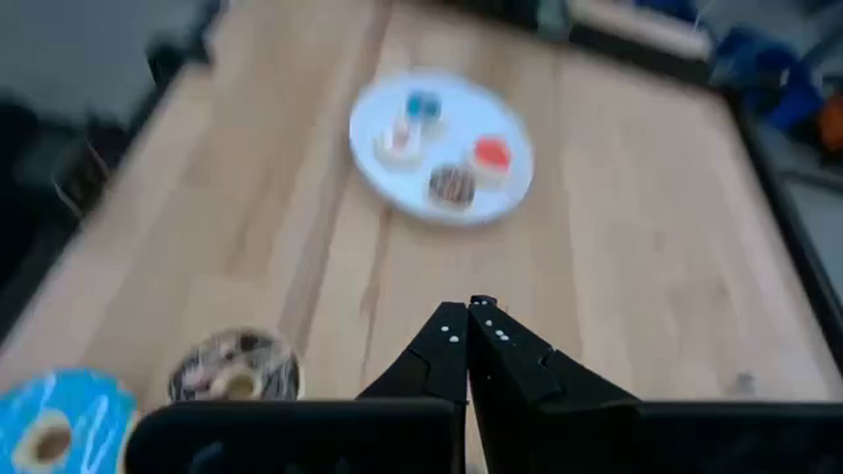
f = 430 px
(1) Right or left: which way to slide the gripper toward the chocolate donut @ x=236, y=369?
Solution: left
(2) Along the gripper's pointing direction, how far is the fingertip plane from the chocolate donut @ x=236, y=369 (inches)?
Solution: 5.0 inches
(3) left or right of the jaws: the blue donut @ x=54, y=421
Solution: left
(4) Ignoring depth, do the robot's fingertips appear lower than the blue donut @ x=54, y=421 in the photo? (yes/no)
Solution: no
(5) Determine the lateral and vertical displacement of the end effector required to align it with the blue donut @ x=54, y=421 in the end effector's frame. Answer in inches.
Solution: 8.5 inches left; 4.8 inches down
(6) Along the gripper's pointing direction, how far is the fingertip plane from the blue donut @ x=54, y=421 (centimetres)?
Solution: 8.7 centimetres
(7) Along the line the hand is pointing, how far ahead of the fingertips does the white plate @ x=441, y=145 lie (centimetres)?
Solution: 35.6 centimetres
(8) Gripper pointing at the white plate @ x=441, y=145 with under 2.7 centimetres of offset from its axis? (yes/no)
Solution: yes
